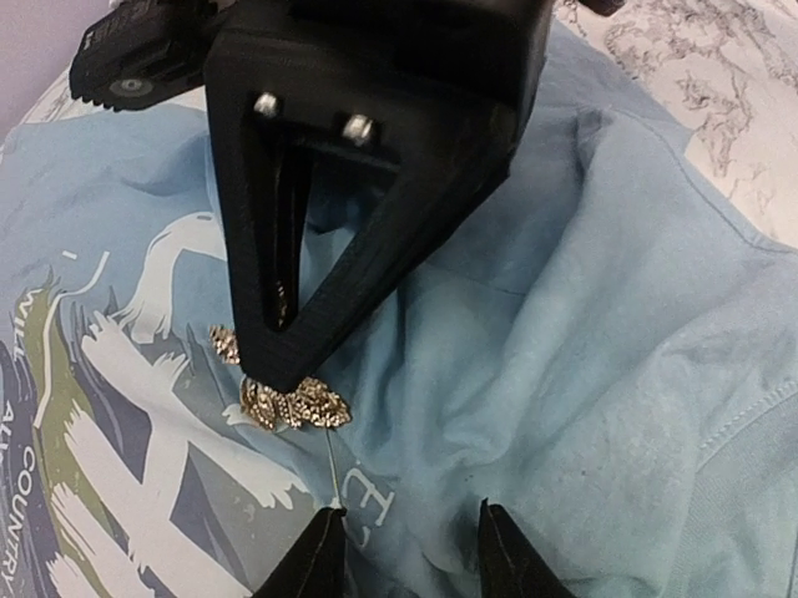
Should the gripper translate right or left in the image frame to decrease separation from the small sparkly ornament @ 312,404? Left.
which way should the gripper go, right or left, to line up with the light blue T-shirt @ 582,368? Right.
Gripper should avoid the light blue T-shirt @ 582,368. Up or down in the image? Down.
